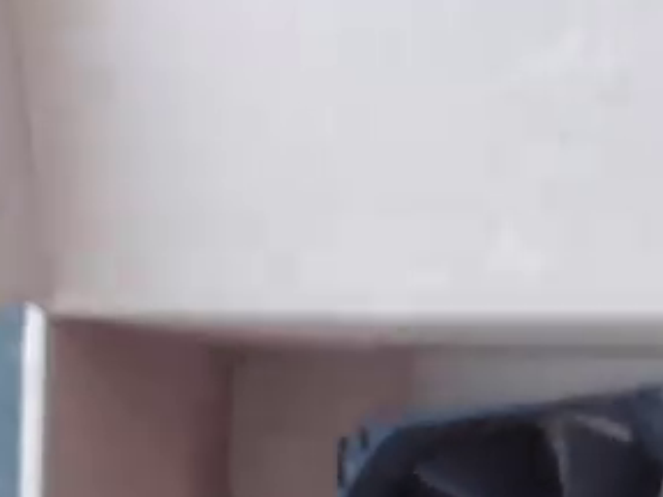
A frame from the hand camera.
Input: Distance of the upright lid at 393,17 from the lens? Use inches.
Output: 9.0 inches.
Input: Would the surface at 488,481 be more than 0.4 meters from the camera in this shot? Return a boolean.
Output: False
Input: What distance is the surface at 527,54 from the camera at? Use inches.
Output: 8.7 inches.
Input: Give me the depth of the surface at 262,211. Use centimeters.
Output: 25.0 centimeters.
